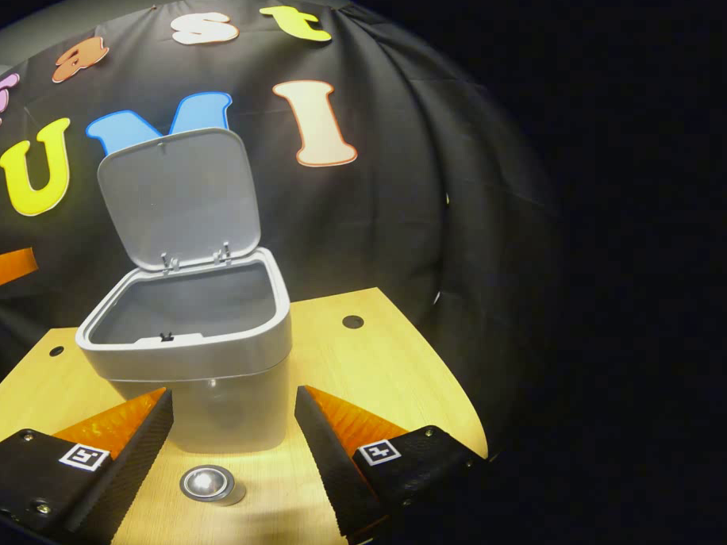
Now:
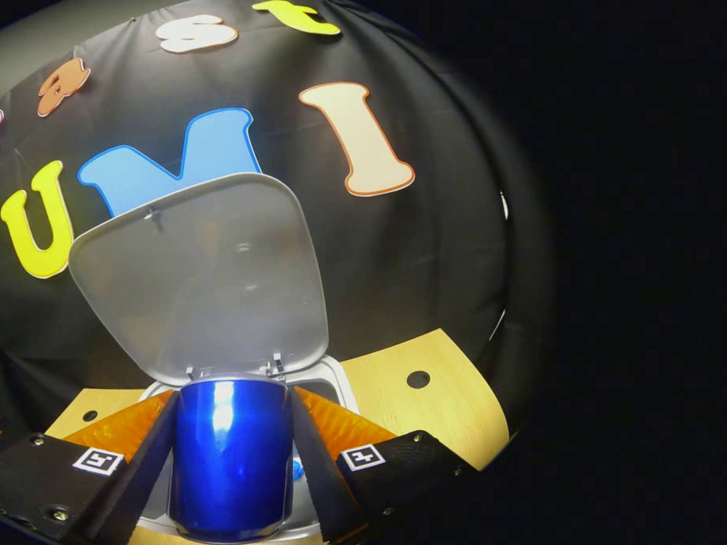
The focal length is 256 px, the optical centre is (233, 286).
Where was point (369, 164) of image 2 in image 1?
[319, 143]
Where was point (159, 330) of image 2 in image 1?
[148, 223]
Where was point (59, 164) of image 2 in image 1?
[67, 121]
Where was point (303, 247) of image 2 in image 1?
[247, 172]
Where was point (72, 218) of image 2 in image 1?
[71, 164]
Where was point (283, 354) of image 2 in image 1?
[230, 246]
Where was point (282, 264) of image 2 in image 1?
[233, 181]
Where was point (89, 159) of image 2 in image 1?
[96, 119]
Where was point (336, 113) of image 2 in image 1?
[300, 103]
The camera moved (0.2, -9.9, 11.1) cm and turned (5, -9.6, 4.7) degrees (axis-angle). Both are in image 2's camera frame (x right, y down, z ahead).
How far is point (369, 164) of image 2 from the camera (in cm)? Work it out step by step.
Match in image 1: (319, 143)
Lens distortion: too large to triangulate
Estimated depth ≈ 38.1 cm
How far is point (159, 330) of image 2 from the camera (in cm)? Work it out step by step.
Match in image 1: (148, 223)
Lens distortion: too large to triangulate
Estimated depth ≈ 21.4 cm
